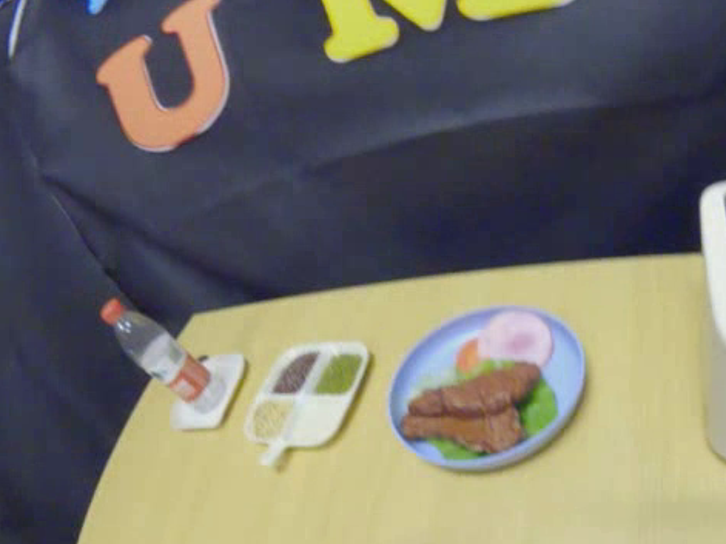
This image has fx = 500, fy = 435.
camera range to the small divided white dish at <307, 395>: 0.554 m
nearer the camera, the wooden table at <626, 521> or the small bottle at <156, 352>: The wooden table
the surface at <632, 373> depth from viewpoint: 0.406 m
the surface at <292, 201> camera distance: 0.790 m
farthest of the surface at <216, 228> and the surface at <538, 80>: The surface at <216, 228>
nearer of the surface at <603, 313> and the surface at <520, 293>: The surface at <603, 313>
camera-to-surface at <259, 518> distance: 0.468 m
